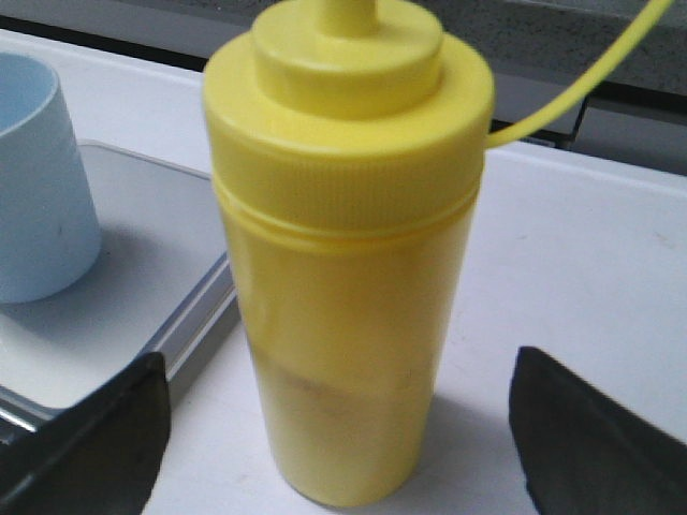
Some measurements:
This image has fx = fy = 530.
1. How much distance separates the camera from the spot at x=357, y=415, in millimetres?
150 mm
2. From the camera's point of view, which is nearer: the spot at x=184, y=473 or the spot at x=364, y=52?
The spot at x=364, y=52
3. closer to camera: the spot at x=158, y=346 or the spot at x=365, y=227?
The spot at x=365, y=227
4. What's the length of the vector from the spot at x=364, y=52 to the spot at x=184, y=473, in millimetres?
184 mm
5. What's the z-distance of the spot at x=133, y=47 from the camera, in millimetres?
478 mm
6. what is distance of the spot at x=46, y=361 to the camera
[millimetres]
210 mm
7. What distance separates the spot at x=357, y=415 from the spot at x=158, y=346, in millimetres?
102 mm
